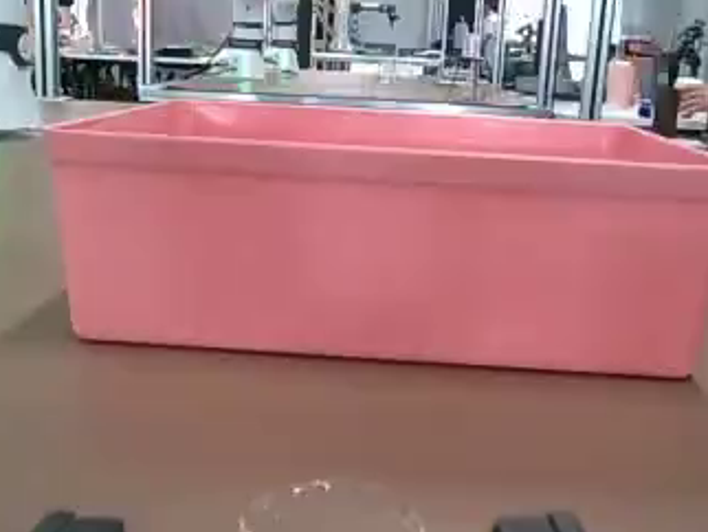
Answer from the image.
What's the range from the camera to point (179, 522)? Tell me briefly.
Point (179, 522) sits about 26.2 cm away.
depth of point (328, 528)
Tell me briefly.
Roughly 19.6 cm.
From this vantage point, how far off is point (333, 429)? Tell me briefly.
Maybe 33.0 cm.
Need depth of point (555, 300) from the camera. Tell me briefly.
Roughly 38.7 cm from the viewpoint.
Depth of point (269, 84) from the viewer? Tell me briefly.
That's 283.5 cm.
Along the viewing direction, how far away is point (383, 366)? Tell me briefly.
Roughly 39.9 cm.
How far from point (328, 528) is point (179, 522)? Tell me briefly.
It comes to 8.3 cm.
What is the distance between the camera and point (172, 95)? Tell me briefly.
Approximately 240.5 cm.
